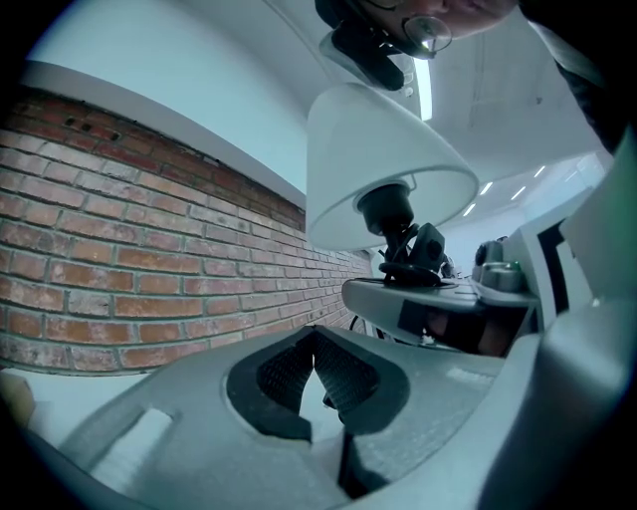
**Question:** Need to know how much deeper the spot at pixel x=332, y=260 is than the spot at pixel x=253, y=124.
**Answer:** The distance from the camera to the spot at pixel x=332, y=260 exceeds that to the spot at pixel x=253, y=124 by 0.675 meters.

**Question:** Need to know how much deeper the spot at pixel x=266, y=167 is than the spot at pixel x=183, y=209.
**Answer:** The distance from the camera to the spot at pixel x=266, y=167 exceeds that to the spot at pixel x=183, y=209 by 0.198 meters.

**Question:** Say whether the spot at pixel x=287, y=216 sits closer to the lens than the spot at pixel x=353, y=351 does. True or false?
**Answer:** False

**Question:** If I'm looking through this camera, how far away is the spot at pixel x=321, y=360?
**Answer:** The camera is separated from the spot at pixel x=321, y=360 by 0.089 meters.

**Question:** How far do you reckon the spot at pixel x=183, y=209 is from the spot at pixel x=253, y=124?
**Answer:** Taking depth into account, the spot at pixel x=183, y=209 and the spot at pixel x=253, y=124 are 0.517 meters apart.

